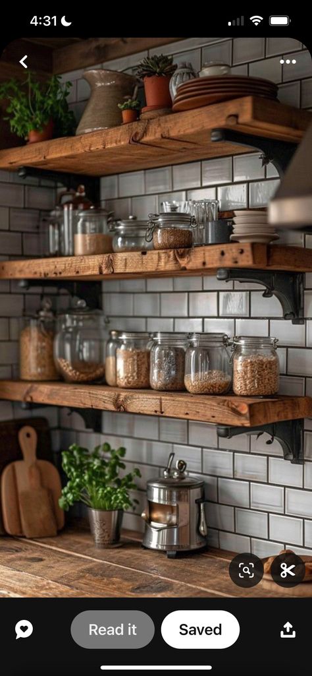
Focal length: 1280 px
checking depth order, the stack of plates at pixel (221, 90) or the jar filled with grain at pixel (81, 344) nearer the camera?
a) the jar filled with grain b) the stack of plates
b) the stack of plates
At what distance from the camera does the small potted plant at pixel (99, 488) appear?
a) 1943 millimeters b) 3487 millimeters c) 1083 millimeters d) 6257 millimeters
b) 3487 millimeters
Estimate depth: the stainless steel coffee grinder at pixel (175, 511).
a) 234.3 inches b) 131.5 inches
b) 131.5 inches
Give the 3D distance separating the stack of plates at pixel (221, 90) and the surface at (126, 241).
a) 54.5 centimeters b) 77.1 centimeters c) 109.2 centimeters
a) 54.5 centimeters
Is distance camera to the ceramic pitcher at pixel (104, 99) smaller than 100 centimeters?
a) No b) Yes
a) No
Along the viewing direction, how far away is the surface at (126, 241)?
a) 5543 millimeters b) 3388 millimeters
b) 3388 millimeters
